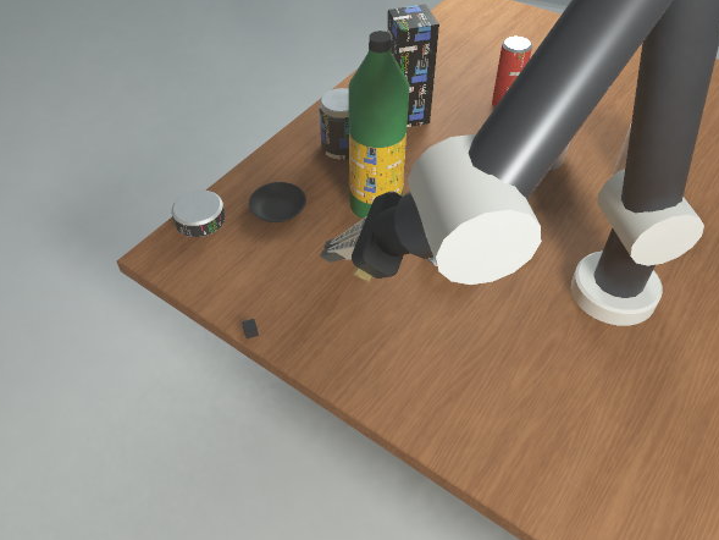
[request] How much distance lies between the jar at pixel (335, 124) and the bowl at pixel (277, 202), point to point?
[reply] It's about 168 mm.
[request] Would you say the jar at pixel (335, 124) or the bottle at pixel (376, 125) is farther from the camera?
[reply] I'd go with the jar.
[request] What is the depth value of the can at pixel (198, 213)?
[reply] I'd estimate 1077 mm.
